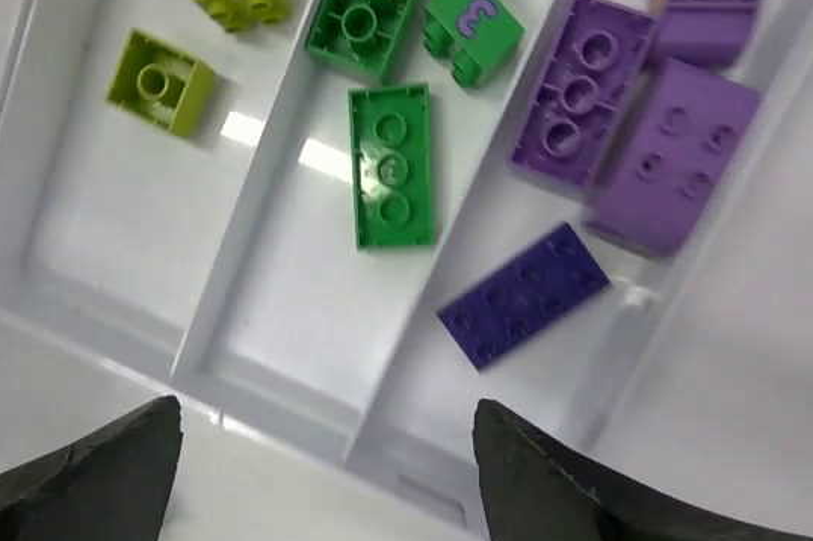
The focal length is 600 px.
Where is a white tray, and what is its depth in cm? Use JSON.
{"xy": [103, 216], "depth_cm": 27.5}
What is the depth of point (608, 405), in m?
0.218
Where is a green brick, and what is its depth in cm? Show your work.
Pixel: (389, 118)
Opposite edges: (388, 87), (394, 244)
Span in the image = √((394 − 388)² + (244 − 87)²) = 157 px
Physical span ≈ 6.2 cm
Depth = focal length × physical span / span in the image = 600 × 6.2 / 157 = 23.7 cm
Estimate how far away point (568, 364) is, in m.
0.252
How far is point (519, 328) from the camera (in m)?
0.244
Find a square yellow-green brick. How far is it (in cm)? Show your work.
Pixel: (160, 83)
Opposite edges: (120, 64), (203, 104)
Span in the image = √((203 − 120)² + (104 − 64)²) = 92 px
Physical span ≈ 3.6 cm
Depth = focal length × physical span / span in the image = 600 × 3.6 / 92 = 23.5 cm
